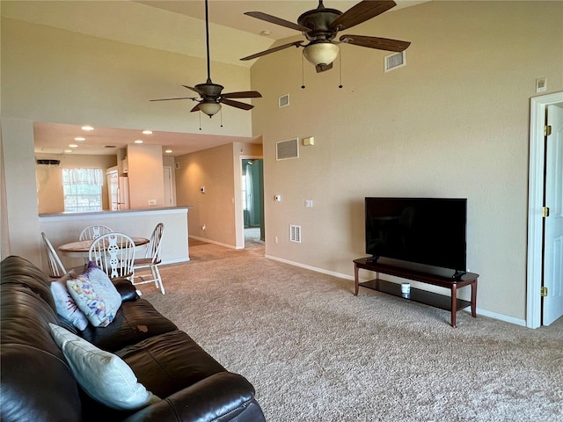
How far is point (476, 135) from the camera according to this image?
11.8 feet

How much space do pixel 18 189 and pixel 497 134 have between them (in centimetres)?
612

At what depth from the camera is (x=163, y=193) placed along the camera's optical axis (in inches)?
314

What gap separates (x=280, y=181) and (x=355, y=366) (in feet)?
13.5

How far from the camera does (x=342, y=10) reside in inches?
173

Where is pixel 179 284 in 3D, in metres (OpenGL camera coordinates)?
(-1.52, -1.09, -5.10)

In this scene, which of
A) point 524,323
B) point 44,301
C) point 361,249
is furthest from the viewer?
point 361,249

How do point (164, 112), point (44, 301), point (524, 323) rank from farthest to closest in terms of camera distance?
1. point (164, 112)
2. point (524, 323)
3. point (44, 301)

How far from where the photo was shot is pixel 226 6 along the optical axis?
189 inches

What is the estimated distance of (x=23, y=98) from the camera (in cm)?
483

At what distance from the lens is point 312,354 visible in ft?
9.47

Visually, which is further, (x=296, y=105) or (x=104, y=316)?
(x=296, y=105)

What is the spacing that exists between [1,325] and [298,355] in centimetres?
214

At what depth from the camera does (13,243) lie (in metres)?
4.96

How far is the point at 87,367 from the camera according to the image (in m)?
1.31

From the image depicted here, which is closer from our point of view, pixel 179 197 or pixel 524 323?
pixel 524 323

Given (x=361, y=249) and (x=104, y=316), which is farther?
(x=361, y=249)

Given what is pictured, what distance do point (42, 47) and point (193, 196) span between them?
4980 millimetres

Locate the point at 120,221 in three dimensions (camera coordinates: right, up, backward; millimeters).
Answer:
(-2847, -195, -6109)

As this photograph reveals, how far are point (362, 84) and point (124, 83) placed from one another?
3.76 m

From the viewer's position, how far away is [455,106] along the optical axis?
374cm

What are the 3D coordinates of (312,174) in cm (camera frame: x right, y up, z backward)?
(51, 60, -566)

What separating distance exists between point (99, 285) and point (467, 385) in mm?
2747
